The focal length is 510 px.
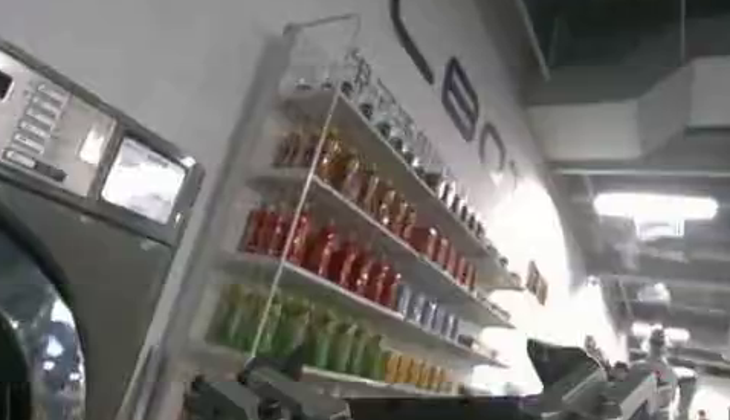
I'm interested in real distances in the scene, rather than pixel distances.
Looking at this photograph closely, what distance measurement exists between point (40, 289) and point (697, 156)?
6.214 m

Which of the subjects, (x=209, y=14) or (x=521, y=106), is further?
(x=521, y=106)

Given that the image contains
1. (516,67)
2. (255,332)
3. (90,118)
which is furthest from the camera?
(516,67)

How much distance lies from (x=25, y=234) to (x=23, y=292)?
5.8 centimetres

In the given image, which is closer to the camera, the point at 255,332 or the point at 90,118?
the point at 90,118

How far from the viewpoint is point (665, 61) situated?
430.8cm

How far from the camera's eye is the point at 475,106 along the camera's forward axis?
12.567 feet

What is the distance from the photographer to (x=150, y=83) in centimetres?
157.7

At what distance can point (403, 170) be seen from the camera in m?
2.103

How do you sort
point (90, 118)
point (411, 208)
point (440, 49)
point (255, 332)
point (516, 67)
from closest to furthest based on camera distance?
point (90, 118), point (255, 332), point (411, 208), point (440, 49), point (516, 67)

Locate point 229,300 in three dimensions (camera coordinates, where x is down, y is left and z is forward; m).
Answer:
(0.298, 0.442, 1.687)

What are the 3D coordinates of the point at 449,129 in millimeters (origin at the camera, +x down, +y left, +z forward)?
(-544, -579, 3425)

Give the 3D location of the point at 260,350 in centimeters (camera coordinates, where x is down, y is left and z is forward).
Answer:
(46.0, 34.0, 166.1)

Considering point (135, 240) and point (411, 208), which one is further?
point (411, 208)

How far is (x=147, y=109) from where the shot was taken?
156.7 cm

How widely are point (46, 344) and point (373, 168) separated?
1.585 m

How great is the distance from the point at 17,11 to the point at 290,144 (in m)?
0.831

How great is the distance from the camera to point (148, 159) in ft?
2.077

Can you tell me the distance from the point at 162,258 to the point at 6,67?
26.9 centimetres

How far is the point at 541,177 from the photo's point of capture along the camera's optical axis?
5.488 m

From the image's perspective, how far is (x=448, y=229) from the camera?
2.691 metres

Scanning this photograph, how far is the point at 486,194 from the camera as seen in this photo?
4045 millimetres

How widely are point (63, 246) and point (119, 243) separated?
6.5cm
